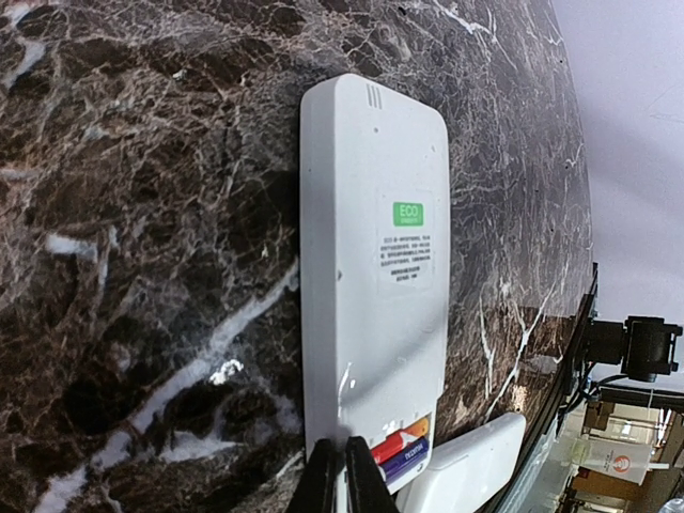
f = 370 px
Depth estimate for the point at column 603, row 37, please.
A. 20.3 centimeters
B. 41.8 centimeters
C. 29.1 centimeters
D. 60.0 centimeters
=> B
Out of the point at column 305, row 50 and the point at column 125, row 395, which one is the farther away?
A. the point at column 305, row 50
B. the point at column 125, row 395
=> A
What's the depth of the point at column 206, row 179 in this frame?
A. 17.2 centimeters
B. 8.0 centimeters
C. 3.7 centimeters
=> B
